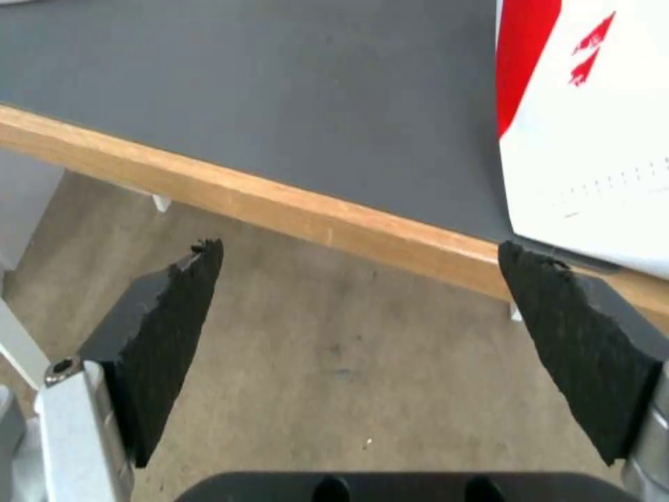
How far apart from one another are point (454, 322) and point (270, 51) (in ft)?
2.985

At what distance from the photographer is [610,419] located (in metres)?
0.080

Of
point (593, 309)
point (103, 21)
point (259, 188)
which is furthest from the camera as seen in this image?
point (103, 21)

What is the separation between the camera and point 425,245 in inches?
8.04

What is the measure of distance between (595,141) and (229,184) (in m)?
0.200

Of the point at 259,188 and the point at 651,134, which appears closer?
the point at 651,134

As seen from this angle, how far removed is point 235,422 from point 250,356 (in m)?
0.143

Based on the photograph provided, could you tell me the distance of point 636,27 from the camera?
0.440 feet

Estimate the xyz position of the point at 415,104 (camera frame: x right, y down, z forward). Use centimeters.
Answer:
(6.4, -9.0, 27.2)

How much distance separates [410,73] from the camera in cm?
29.8

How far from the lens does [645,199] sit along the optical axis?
163 millimetres

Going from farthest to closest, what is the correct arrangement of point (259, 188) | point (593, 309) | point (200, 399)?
point (200, 399) → point (259, 188) → point (593, 309)

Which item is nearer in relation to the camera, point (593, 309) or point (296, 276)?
point (593, 309)

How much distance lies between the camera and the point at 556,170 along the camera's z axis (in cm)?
17.4

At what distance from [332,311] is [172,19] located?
2.619 ft

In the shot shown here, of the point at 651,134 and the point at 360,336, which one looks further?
the point at 360,336

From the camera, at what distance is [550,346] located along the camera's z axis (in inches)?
3.91

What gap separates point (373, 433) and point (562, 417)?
1.703 ft

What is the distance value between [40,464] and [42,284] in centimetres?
127.4

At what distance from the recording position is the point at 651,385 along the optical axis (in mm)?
72

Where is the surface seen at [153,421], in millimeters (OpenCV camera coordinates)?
(-44, 30, 81)

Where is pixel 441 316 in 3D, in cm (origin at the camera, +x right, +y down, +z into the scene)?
(33.0, 14.4, 106.8)

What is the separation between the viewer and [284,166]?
0.749 ft
